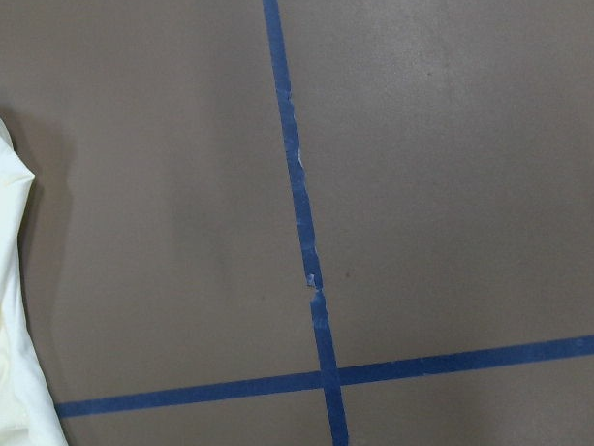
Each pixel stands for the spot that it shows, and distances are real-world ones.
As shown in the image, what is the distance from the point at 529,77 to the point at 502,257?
105 millimetres

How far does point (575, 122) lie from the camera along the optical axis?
249mm

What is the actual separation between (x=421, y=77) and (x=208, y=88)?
0.138 meters

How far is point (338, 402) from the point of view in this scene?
26.2 centimetres

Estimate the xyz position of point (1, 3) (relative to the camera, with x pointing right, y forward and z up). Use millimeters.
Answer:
(-235, 351, 175)

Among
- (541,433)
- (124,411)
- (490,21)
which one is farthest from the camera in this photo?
(124,411)

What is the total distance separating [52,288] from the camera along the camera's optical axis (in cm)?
31.5

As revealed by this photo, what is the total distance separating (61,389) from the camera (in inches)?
12.02

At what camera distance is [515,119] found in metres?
0.256

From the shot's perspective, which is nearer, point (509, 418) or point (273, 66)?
point (509, 418)

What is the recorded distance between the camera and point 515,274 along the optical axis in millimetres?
248

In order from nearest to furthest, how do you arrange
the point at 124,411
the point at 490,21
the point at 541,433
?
the point at 541,433, the point at 490,21, the point at 124,411

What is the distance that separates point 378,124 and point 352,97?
24 mm

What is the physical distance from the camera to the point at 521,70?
258mm

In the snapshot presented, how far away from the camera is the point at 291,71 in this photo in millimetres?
289

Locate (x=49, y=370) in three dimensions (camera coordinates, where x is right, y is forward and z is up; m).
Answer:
(-0.171, 0.309, -0.102)

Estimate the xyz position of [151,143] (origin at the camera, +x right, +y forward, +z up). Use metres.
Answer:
(-0.100, 0.308, 0.055)

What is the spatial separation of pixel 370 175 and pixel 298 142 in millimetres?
50

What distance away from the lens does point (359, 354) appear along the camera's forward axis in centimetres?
26.2

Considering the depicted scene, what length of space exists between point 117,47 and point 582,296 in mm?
338

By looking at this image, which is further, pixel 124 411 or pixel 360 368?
pixel 124 411

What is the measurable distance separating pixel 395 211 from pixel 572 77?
123 millimetres
